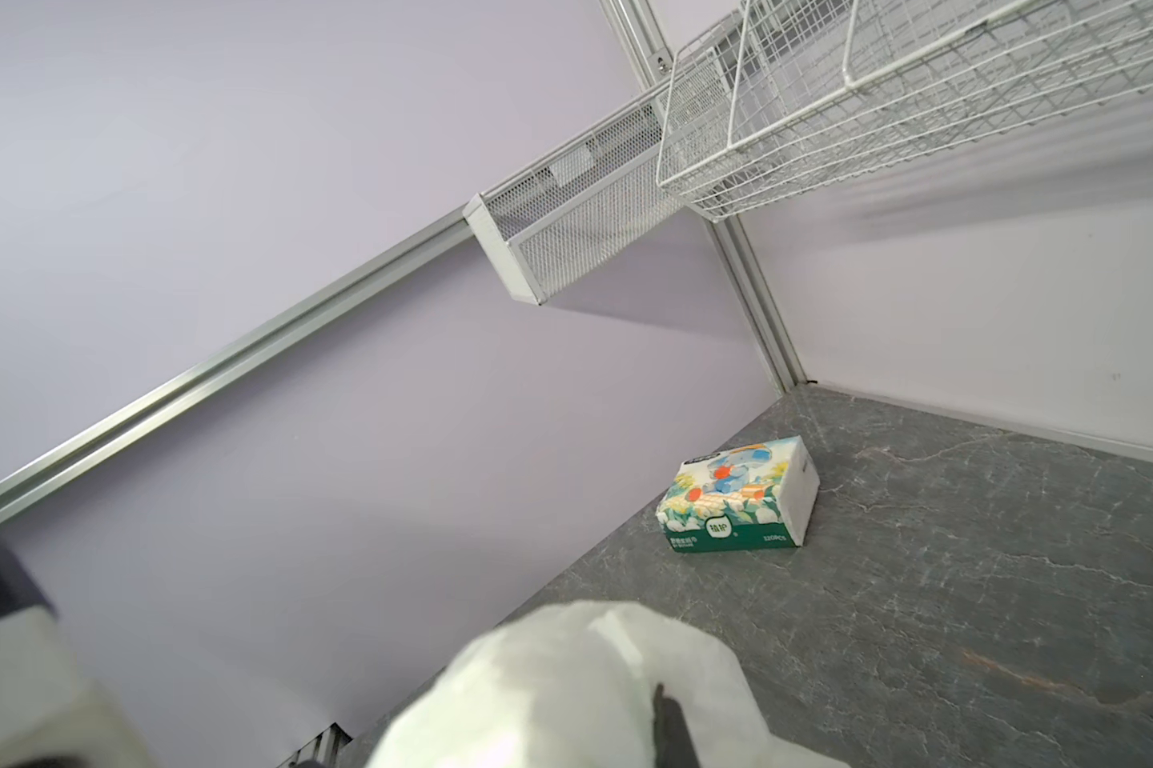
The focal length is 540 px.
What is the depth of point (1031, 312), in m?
0.43
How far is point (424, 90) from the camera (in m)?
0.58
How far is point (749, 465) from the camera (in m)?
0.52
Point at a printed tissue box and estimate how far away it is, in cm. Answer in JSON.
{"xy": [738, 502], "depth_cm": 49.4}
